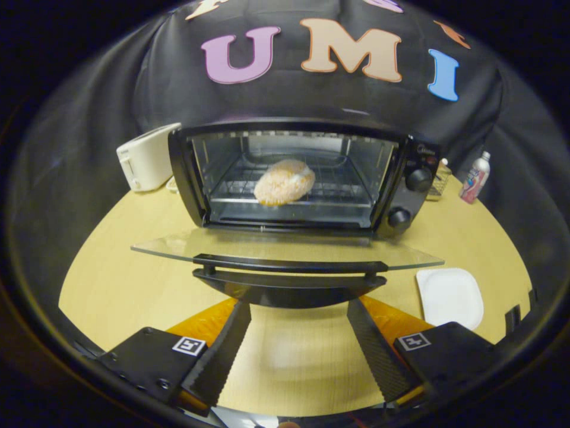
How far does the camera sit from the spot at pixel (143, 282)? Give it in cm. 22.9 centimeters.
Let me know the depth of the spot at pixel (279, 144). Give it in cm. 44.8 centimeters.
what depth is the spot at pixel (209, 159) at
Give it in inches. 10.6 inches.
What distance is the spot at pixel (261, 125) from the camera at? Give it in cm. 19.3 centimeters.
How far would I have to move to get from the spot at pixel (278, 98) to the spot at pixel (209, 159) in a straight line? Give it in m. 0.470 meters.
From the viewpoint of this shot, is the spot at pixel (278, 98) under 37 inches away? Yes.
